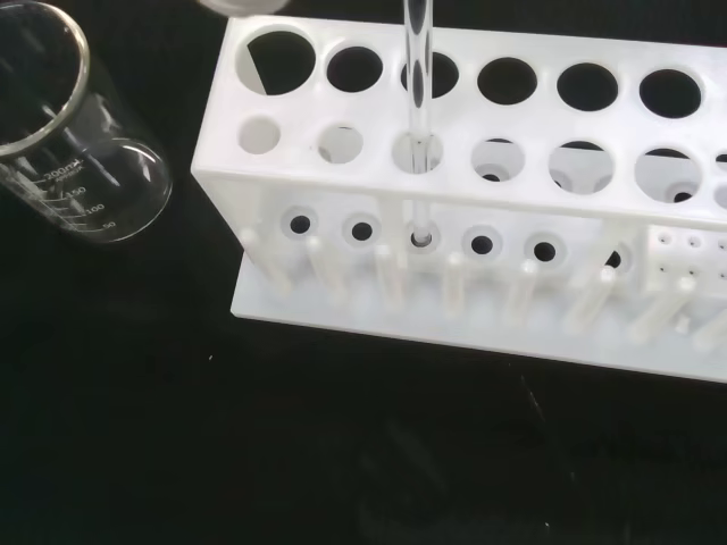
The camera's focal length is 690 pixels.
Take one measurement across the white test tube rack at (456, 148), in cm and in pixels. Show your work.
Real span ≈ 13.1 cm
Edges: (449, 344), (491, 32)
Span in the image = sqrt((491 - 449)^2 + (344 - 32)^2) = 315 px
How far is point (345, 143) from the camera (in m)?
0.26
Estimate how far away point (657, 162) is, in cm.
32.9
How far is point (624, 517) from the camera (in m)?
0.28
